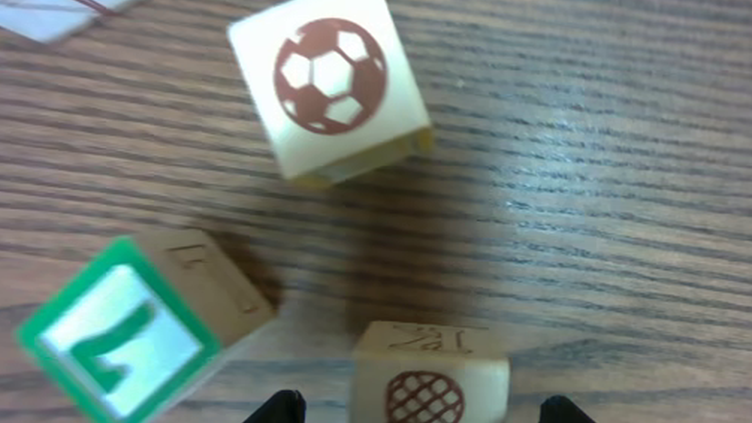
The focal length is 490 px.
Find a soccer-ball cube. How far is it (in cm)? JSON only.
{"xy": [329, 65], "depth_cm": 8.9}
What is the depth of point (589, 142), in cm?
11.9
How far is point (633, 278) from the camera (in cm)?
12.1
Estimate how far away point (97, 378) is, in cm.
9.2
